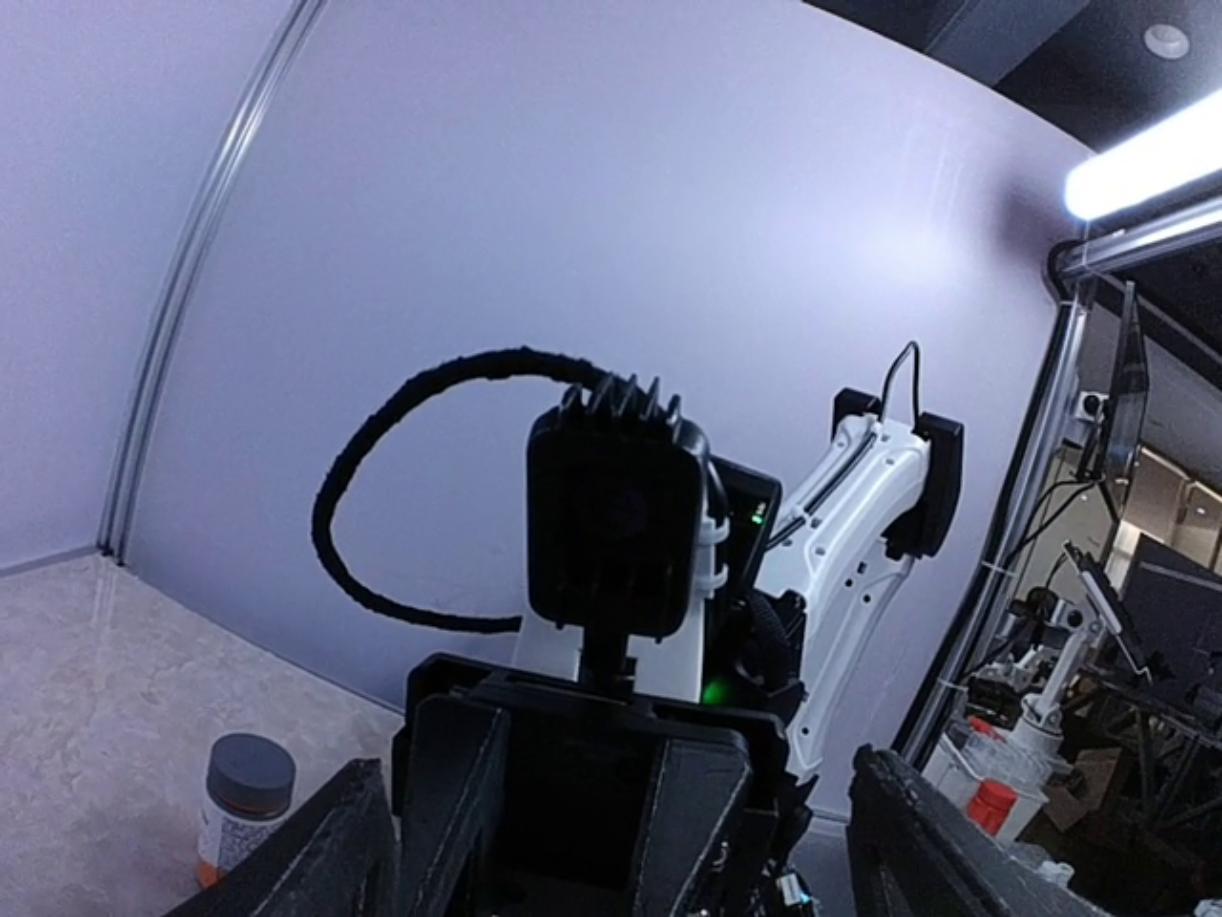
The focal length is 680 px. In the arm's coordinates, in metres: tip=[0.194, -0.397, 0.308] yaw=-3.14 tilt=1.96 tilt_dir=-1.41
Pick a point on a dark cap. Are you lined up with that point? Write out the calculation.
Dark cap: pixel (252, 772)
Going straight down, the gripper lands: below the image
Offset right in the image ≈ -0.146 m
Offset up in the image ≈ 0.208 m
Image right, in the arm's axes = (cos(yaw), sin(yaw)) = (cos(-3.14), sin(-3.14)) = (-1.000, -0.002)
Image up, in the arm's axes = (-sin(yaw), cos(yaw)) = (0.002, -1.000)
Move = offset right * image right + offset up * image up = -0.146 * (-1.000, -0.002) + 0.208 * (0.002, -1.000) = (0.146, -0.208) m
New position = tip + move = (0.194, -0.397) + (0.146, -0.208) = (0.340, -0.605) m
Length of the move = sqrt(0.146^2 + (-0.208)^2) = 0.254 m
Lined up (within 0.02 m)? 0.254 >= 0.02, so no
